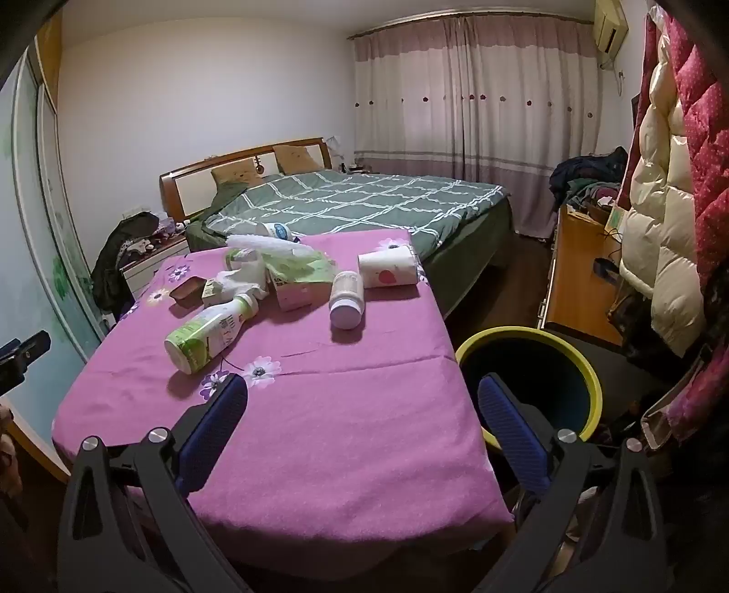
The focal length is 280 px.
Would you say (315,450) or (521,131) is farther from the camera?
(521,131)

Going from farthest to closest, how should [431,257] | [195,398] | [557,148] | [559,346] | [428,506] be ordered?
[557,148]
[431,257]
[559,346]
[195,398]
[428,506]

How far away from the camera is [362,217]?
137.5cm

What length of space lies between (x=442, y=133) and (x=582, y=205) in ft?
6.004

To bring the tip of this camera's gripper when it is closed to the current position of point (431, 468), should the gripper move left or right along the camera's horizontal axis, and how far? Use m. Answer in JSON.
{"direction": "right", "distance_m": 0.056}

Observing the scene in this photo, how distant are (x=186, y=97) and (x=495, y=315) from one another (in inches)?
119.72

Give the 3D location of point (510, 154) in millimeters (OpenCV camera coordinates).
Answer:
(1500, -1451, 2280)

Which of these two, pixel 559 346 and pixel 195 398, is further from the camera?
pixel 559 346

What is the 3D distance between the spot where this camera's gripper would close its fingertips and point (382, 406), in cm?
14.8

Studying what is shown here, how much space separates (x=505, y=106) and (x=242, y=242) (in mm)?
2945

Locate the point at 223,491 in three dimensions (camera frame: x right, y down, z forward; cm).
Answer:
(-12.1, 17.0, 18.0)

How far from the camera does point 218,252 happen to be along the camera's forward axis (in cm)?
62.0

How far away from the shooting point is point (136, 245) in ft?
4.887

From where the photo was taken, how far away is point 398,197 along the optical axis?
1.698m

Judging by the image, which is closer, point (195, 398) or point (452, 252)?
point (195, 398)

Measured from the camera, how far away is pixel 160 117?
1.527 metres

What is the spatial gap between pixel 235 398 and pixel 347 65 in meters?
4.047

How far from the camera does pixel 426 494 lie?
0.583ft

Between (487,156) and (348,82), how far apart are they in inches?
79.68

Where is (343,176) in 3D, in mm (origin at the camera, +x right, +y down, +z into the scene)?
(-187, -1255, 2696)

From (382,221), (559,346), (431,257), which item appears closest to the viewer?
(559,346)

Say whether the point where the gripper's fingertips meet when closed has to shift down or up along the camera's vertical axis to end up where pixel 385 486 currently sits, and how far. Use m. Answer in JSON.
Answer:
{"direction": "down", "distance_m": 0.114}

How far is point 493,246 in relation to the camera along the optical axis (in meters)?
1.662

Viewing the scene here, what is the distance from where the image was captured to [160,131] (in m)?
1.585

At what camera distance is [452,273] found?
1.173 meters

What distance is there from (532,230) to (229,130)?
3.161 meters

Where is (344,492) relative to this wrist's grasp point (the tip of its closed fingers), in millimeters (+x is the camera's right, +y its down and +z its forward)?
(-15, 119, 57)
